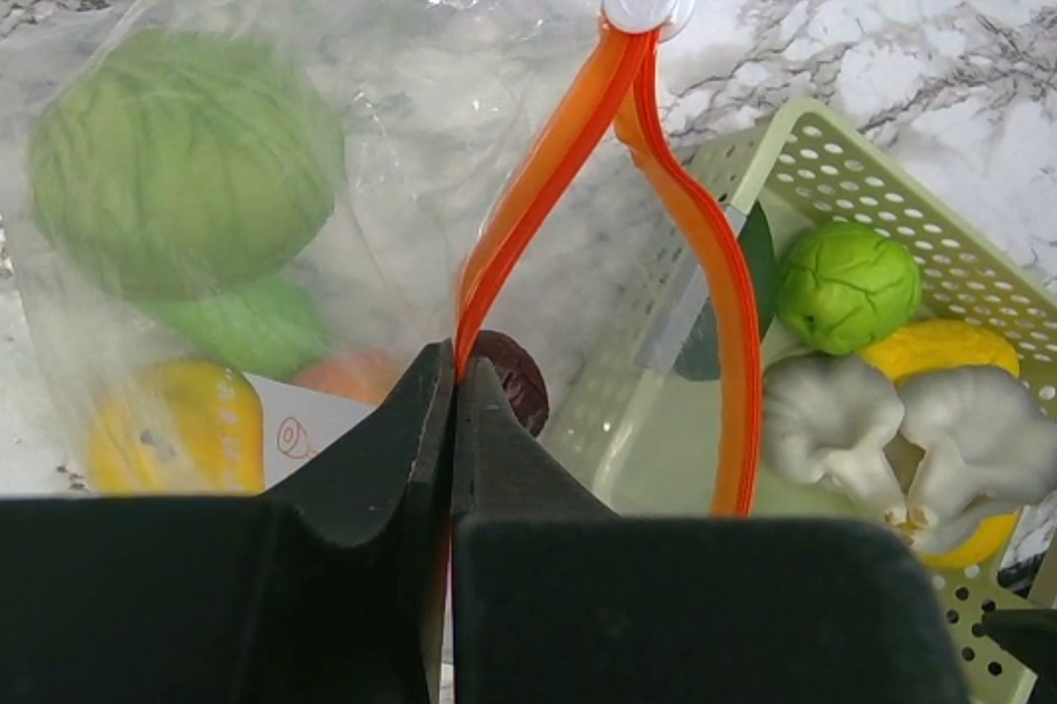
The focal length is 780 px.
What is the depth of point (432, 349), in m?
0.142
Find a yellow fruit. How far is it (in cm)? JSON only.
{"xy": [179, 432], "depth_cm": 32.0}
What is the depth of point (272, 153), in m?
0.343
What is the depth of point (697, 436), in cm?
42.6
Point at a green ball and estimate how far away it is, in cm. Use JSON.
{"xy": [848, 279], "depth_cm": 38.5}
